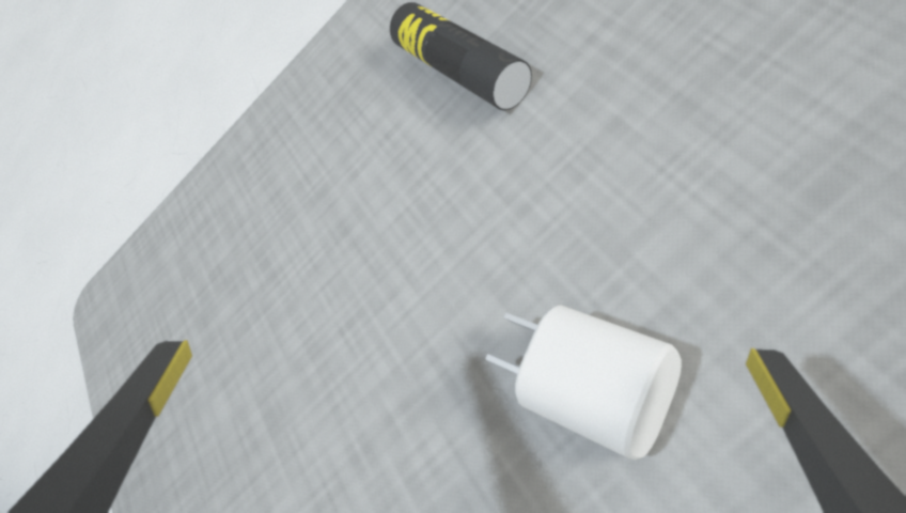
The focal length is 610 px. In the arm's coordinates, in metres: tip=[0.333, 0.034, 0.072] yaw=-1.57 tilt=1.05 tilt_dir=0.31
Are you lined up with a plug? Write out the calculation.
Plug: at (596, 378)
Spot straight below the gripper: (541, 385)
Gap right in the image ~ 0.014 m
Gap up in the image ~ 0.001 m
Image right, in the arm's axes = (cos(yaw), sin(yaw)) = (cos(-1.57), sin(-1.57)) = (0.001, -1.000)
Image up, in the arm's axes = (-sin(yaw), cos(yaw)) = (1.000, 0.001)
Move = gap right * image right + gap up * image up = 0.014 * (0.001, -1.000) + 0.001 * (1.000, 0.001) = (0.001, -0.014) m
Target = tip + move = (0.333, 0.034) + (0.001, -0.014) = (0.334, 0.020) m
Distance to move = sqrt(0.001**2 + (-0.014)**2) = 0.014 m
Lined up (within 0.02 m)? 0.014 < 0.02, so yes
